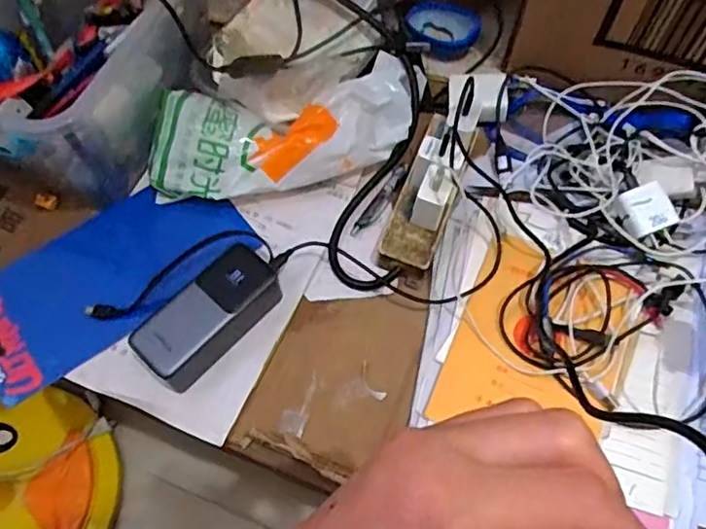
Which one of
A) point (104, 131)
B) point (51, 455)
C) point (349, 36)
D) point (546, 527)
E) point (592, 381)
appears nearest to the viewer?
point (546, 527)

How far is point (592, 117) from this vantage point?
2.087ft

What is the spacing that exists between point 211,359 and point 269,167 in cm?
18.5

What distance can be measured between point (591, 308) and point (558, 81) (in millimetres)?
275

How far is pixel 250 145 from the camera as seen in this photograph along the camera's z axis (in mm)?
579

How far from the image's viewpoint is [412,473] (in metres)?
0.17

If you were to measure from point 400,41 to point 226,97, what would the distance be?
189 mm

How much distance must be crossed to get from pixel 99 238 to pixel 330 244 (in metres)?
0.22

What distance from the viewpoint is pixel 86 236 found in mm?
563

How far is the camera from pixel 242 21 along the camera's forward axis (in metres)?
0.63

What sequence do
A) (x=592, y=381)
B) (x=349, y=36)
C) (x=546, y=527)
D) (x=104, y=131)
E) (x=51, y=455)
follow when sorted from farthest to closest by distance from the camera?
(x=51, y=455) → (x=349, y=36) → (x=104, y=131) → (x=592, y=381) → (x=546, y=527)

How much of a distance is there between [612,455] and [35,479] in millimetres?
756

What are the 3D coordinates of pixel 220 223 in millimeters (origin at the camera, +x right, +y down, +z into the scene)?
(-129, -40, 584)

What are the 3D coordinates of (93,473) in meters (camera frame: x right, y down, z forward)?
(-0.363, 0.292, 0.842)

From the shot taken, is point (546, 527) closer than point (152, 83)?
Yes

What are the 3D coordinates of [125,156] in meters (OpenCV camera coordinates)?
(-0.219, -0.105, 0.580)

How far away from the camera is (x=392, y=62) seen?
0.63 meters

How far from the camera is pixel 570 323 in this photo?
20.31 inches

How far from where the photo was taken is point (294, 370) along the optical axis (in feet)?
1.72

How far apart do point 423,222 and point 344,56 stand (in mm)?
213

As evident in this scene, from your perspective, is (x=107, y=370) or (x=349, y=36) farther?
(x=349, y=36)

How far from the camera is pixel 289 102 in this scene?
0.59 m

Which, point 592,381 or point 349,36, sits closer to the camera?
point 592,381
